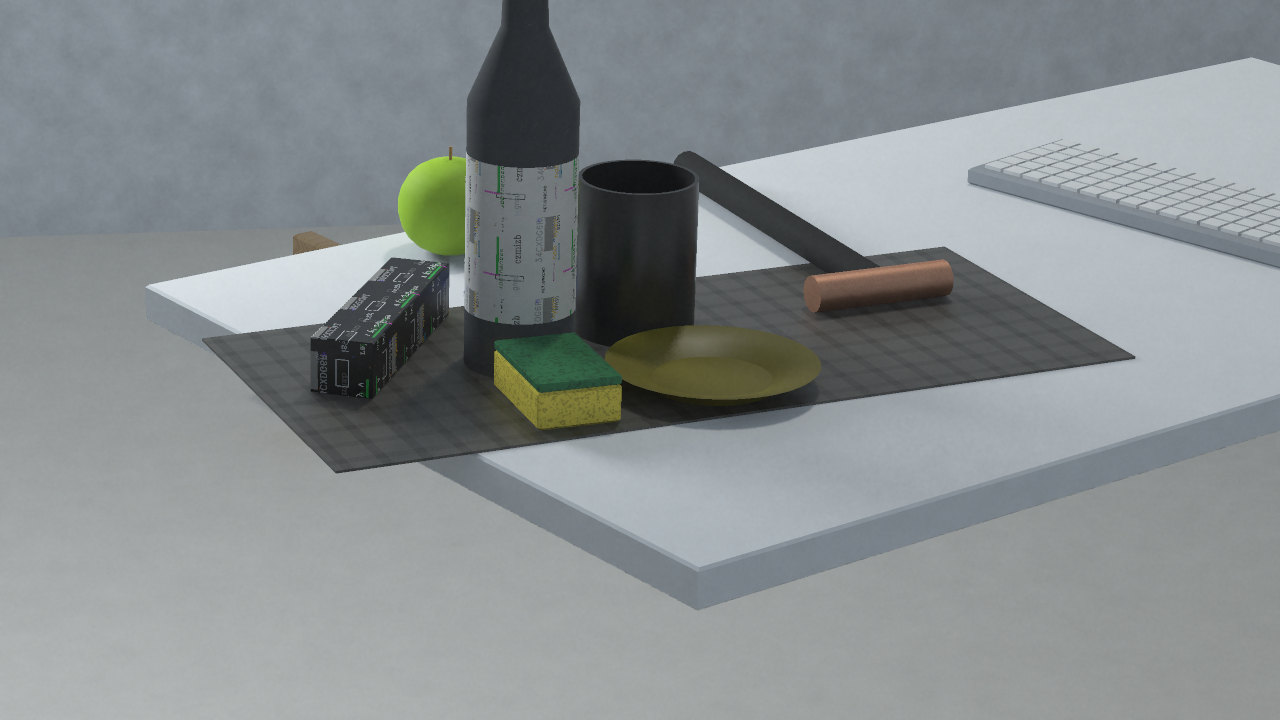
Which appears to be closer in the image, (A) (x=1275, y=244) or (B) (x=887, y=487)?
(B) (x=887, y=487)

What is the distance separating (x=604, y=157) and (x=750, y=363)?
3025 millimetres

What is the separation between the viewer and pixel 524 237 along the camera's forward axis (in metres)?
2.219

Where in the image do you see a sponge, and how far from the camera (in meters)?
[557,381], 2.160 meters

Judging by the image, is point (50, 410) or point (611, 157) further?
point (611, 157)

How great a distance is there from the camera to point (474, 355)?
2.263m

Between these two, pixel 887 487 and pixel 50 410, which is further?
pixel 50 410

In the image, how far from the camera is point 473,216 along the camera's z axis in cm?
223.1

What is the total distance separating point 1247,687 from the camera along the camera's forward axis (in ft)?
12.292

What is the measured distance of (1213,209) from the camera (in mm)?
2623

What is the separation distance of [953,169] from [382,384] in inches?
27.93

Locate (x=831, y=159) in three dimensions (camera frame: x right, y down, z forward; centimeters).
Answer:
(16.0, -16.8, 278.0)

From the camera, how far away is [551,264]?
2.232 meters

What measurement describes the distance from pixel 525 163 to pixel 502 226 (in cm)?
4.7

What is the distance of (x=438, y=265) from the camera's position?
235.5 cm

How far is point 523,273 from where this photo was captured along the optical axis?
2.227 m

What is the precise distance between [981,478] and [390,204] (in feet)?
10.523

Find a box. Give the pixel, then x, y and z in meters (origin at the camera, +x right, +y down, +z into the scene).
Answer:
(379, 328), at (-0.174, -0.021, 2.226)

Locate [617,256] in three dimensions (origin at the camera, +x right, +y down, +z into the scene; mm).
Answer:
(-16, -72, 2298)
